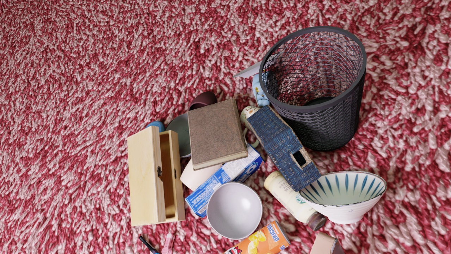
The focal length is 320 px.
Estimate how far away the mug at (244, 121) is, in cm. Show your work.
Endpoints: (254, 106), (254, 147)
Actual size ≈ 11.4 cm
Apparent size = 147 - 106 = 41 px
Depth = focal length × actual size / apparent size = 320 × 11.4 / 41 = 89.0 cm
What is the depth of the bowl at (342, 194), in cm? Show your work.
Endpoints: (299, 192), (385, 192)
Actual size ≈ 18.4 cm
Apparent size = 385 - 299 = 86 px
Depth = focal length × actual size / apparent size = 320 × 18.4 / 86 = 68.5 cm
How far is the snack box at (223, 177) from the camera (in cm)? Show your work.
Endpoints: (192, 210), (257, 151)
Actual size ≈ 23.2 cm
Apparent size = √((257 - 192)² + (210 - 151)²) = 88 px
Depth = focal length × actual size / apparent size = 320 × 23.2 / 88 = 84.4 cm
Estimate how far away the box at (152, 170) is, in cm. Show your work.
Endpoints: (152, 126), (158, 223)
Actual size ≈ 26.4 cm
Apparent size = √((158 - 152)² + (223 - 126)²) = 97 px
Depth = focal length × actual size / apparent size = 320 × 26.4 / 97 = 87.1 cm
